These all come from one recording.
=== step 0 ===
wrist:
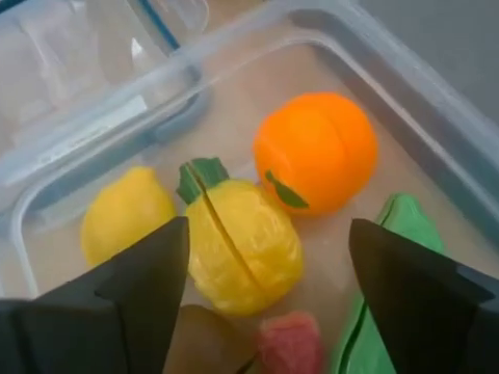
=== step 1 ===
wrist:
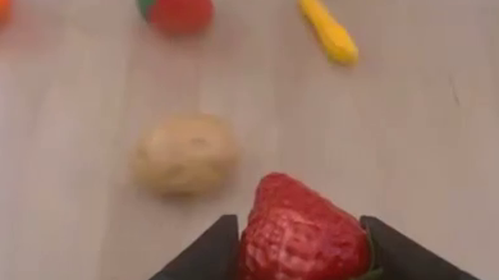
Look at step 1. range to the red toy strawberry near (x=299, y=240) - 90 millimetres
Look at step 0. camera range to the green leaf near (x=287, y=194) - 141 millimetres
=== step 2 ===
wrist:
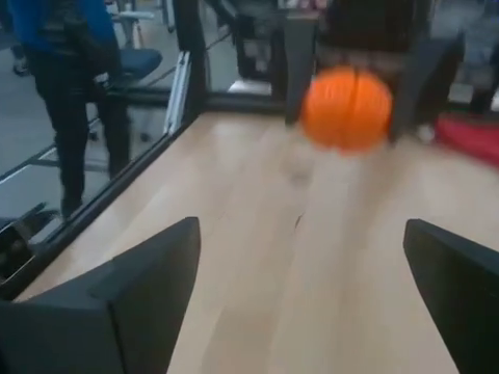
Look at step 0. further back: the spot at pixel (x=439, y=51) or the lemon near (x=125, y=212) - the spot at pixel (x=439, y=51)
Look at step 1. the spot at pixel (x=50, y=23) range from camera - 284 millimetres
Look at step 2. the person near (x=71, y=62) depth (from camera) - 687 millimetres
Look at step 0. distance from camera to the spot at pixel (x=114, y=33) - 225 millimetres
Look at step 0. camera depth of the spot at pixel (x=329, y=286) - 161 millimetres
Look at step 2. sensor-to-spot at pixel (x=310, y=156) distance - 492 millimetres
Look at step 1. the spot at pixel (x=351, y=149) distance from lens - 245 millimetres
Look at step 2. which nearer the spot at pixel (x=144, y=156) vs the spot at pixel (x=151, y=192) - the spot at pixel (x=151, y=192)
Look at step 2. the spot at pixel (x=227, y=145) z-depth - 536 millimetres
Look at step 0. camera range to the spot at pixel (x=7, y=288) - 108 millimetres
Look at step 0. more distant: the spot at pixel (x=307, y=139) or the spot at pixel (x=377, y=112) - the spot at pixel (x=377, y=112)
